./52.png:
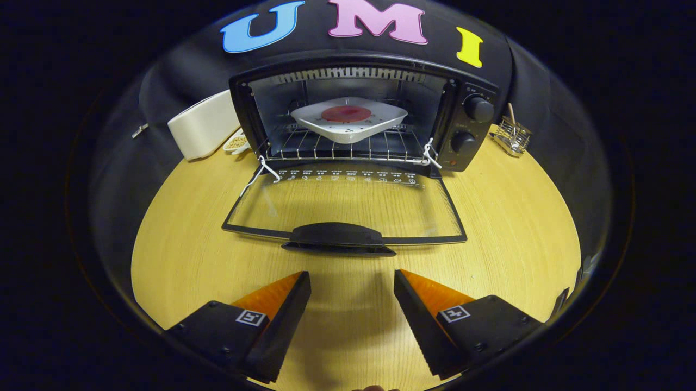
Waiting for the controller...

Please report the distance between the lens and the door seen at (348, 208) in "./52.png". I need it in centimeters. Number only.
22.2
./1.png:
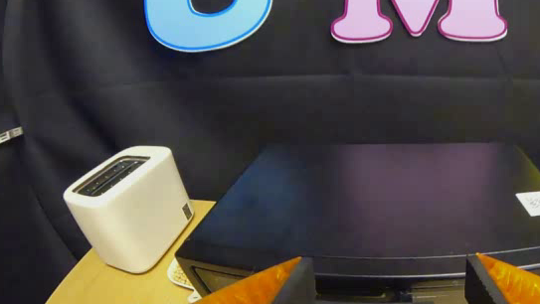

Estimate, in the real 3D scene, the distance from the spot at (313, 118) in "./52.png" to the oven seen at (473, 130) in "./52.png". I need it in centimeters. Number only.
22.6
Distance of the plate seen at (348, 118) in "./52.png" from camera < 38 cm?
Yes.
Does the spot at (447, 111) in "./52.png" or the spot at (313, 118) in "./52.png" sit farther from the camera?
spot at (313, 118) in "./52.png"
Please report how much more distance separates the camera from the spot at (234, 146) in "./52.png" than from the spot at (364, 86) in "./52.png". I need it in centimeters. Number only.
4.7
